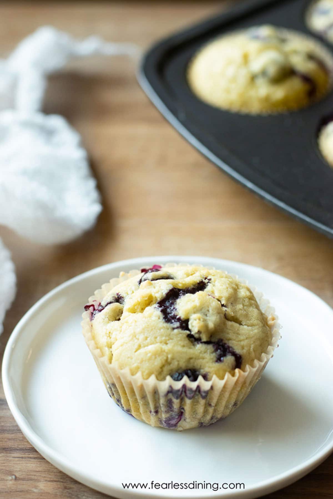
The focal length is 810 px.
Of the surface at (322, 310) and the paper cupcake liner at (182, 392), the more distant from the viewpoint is the surface at (322, 310).
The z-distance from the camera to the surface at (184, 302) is 12.3 inches.
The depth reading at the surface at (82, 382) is 13.0 inches.
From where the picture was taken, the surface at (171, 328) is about 12.1 inches away.
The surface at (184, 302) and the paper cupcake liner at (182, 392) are 1.4 inches apart.
